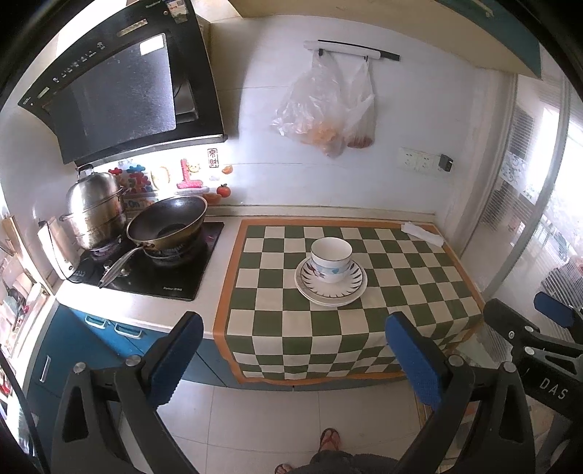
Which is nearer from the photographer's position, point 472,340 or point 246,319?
point 246,319

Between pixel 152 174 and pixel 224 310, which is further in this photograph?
pixel 152 174

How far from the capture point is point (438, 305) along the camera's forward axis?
1.921 feet

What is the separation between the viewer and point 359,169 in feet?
2.674

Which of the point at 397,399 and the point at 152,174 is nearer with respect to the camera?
the point at 152,174

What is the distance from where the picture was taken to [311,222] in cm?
90.3

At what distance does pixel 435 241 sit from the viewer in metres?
0.822

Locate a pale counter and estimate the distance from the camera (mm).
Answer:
(120, 306), 532 mm

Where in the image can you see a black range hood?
[120, 91]

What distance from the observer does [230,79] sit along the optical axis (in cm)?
57.7

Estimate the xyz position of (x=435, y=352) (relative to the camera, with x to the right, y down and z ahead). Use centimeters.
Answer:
(5.8, 4.3, 7.3)

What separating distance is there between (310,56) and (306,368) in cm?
100.4

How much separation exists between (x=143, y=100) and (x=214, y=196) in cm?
51.2

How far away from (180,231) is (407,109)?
88.2cm

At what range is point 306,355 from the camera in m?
0.560

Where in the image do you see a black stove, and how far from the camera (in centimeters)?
(156,276), 63.4 centimeters

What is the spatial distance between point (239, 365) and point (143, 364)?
2.093ft

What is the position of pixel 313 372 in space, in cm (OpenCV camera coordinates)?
(5.8, 40.2, 64.5)

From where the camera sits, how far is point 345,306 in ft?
1.940

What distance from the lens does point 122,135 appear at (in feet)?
1.548
